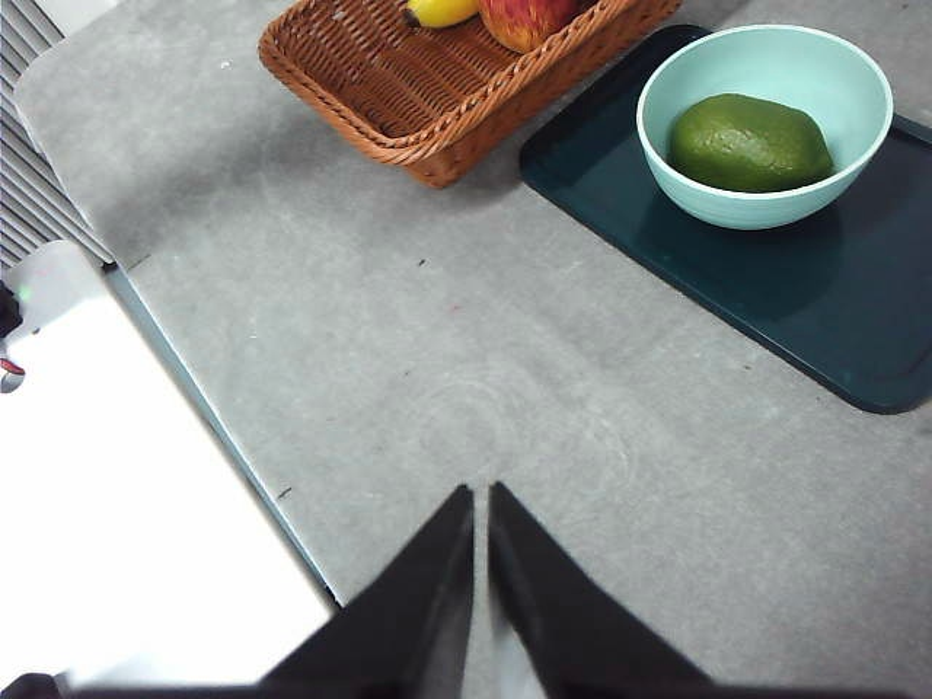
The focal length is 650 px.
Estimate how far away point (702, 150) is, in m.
0.343
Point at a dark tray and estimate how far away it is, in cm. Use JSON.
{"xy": [814, 305], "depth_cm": 33.4}
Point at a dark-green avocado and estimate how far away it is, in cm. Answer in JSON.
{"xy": [750, 141], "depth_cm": 33.1}
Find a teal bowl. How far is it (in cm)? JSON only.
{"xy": [861, 80], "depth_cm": 33.2}
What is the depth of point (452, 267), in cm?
40.5
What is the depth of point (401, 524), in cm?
33.3
